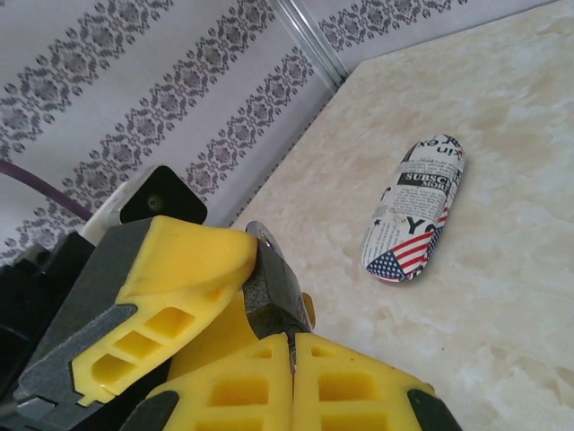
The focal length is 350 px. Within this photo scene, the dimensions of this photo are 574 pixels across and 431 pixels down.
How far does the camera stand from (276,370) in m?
0.071

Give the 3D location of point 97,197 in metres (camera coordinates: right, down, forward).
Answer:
(-0.312, -0.035, 0.577)

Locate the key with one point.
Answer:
(290,339)

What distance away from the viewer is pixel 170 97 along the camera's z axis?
0.614 m

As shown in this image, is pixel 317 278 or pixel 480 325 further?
pixel 317 278

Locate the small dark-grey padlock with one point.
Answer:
[269,301]

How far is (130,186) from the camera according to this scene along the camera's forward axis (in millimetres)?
183

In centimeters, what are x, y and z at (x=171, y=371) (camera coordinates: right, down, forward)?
(-4.4, 5.8, 13.4)

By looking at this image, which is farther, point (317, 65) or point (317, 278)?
point (317, 65)

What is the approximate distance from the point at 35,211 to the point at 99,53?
0.264 meters

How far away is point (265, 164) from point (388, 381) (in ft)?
2.232

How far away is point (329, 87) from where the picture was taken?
2.554ft

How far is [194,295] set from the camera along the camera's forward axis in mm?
98

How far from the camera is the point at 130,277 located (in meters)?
0.097

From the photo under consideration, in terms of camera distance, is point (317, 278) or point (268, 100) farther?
point (268, 100)

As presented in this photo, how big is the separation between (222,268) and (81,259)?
0.257ft

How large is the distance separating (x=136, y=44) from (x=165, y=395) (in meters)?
0.642

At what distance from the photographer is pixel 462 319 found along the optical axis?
10.23 inches

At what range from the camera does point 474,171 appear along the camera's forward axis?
1.114ft
